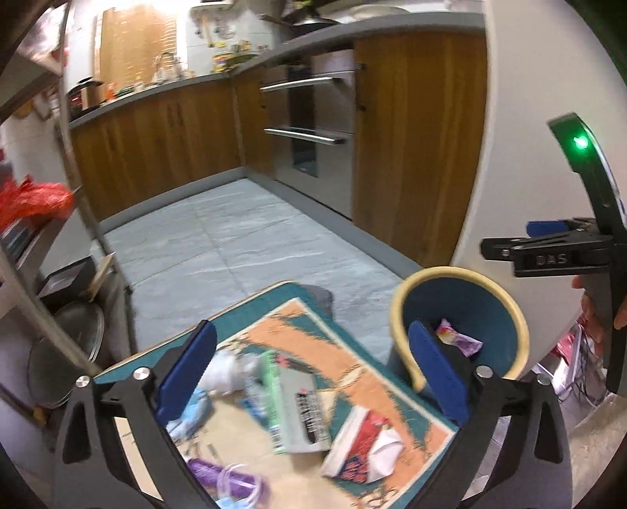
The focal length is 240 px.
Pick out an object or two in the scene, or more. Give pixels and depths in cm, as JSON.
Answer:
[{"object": "mat", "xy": [352, 364], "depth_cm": 31.2}, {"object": "red-white packet", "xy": [364, 442], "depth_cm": 20.5}]

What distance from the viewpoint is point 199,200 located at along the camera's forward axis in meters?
1.416

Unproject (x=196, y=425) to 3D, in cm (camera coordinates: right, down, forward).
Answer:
(-15.0, 22.1, 23.4)

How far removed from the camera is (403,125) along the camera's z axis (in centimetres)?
52.3

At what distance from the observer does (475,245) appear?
1.282 ft

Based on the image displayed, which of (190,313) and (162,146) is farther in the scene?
(162,146)

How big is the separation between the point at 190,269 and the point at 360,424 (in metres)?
0.853

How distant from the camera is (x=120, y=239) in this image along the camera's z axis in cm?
110.9

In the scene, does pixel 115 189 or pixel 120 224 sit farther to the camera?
pixel 120 224

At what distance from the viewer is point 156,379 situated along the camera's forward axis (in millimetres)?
62

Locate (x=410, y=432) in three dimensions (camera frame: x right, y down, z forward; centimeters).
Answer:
(12.4, 21.7, 22.1)

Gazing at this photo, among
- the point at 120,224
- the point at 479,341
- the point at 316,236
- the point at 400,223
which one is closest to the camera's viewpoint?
the point at 479,341

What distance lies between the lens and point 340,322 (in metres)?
0.660

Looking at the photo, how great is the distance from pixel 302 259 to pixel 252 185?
2.886 ft

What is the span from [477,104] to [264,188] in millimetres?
1290

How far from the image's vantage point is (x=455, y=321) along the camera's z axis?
45.3cm

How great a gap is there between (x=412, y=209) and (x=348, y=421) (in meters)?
0.564

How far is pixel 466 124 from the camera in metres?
0.385
